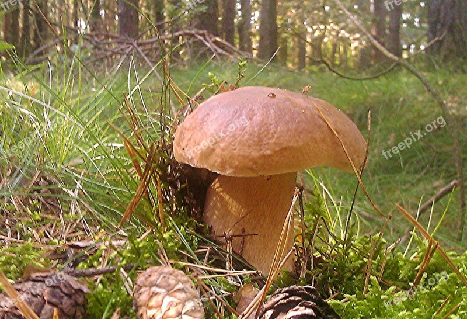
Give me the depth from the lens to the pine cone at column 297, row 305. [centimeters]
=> 27.7 cm.
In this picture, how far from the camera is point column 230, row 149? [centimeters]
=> 30.1 cm.
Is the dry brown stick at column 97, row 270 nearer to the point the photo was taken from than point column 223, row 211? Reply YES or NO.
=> YES.
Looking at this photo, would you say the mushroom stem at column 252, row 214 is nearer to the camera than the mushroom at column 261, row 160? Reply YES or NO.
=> NO.
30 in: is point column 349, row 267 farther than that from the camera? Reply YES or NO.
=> NO.
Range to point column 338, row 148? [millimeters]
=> 316 mm.
